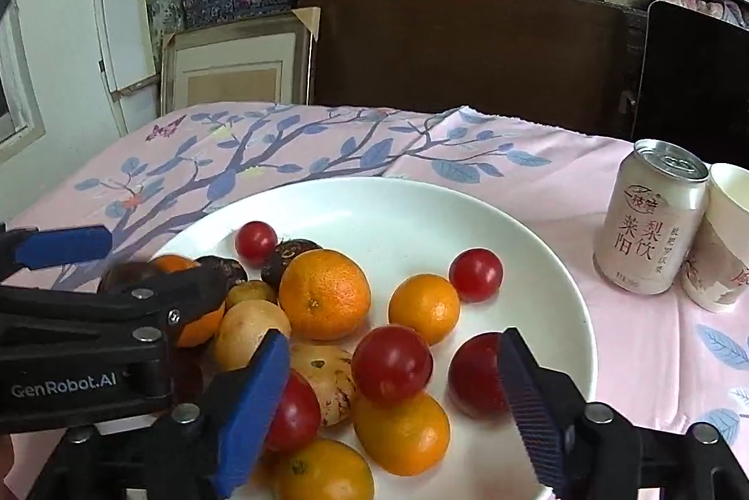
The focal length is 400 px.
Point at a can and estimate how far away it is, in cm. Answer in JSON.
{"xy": [659, 195], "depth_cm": 18.5}
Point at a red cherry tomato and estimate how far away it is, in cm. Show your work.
Location: (393, 363)
Edge pixels: (355, 381), (426, 346)
Size in the image = sqrt((426 - 355)^2 + (381 - 346)^2) = 79 px
Real size ≈ 2.8 cm
Distance from the camera = focal length * real size / size in the image = 400 * 2.8 / 79 = 14.2 cm
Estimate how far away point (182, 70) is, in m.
1.13
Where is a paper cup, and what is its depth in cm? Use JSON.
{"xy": [723, 242], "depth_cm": 17.7}
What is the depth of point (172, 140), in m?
0.45
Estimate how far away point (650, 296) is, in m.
0.22
